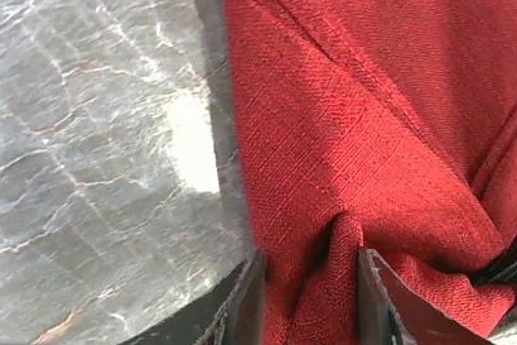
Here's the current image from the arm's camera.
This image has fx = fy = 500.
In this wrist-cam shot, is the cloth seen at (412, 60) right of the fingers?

yes

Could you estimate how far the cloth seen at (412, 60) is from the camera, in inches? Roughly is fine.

Estimated at 7 in.

